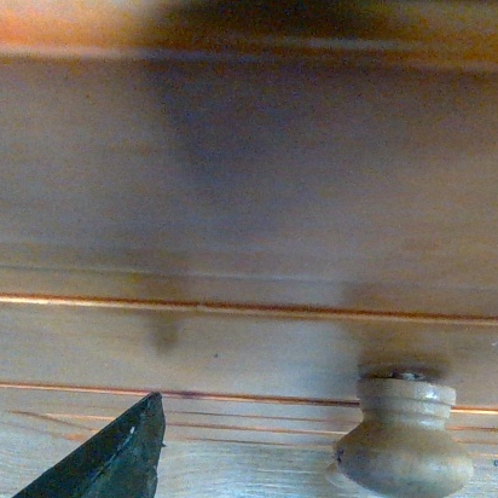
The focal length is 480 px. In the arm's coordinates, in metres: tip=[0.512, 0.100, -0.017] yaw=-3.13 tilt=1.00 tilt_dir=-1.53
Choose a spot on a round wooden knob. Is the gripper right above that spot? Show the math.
Round wooden knob: at (404, 438)
Going straight down, the gripper lands at: (351, 403)
Gap right in the image ≈ 0.009 m
Gap up in the image ≈ -0.010 m
Image right, in the arm's axes = (cos(yaw), sin(yaw)) = (cos(-3.13), sin(-3.13)) = (-1.000, -0.012)
Image up, in the arm's axes = (-sin(yaw), cos(yaw)) = (0.012, -1.000)
Move = gap right × image right + gap up × image up = 0.009 × (-1.000, -0.012) + (-0.010) × (0.012, -1.000) = (-0.009, 0.010) m
Goal = tip + move = (0.512, 0.100) + (-0.009, 0.010) = (0.503, 0.110) m
Length of the move = √((-0.009)² + 0.010²) = 0.013 m
Lined up (within 0.02 m)? 0.013 < 0.02, so yes
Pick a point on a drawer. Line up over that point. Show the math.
Drawer: at (289, 181)
Going straight down, the gripper lands at: (351, 403)
Gap right in the image ≈ -0.007 m
Gap up in the image ≈ 0.002 m
Image right, in the arm's axes = (cos(yaw), sin(yaw)) = (cos(-3.13), sin(-3.13)) = (-1.000, -0.012)
Image up, in the arm's axes = (-sin(yaw), cos(yaw)) = (0.012, -1.000)
Move = gap right × image right + gap up × image up = -0.007 × (-1.000, -0.012) + 0.002 × (0.012, -1.000) = (0.007, -0.002) m
Goal = tip + move = (0.512, 0.100) + (0.007, -0.002) = (0.519, 0.098) m
Length of the move = √(0.007² + (-0.002)²) = 0.007 m
Lined up to begin with (within 0.02 m)? 0.007 < 0.02, so yes
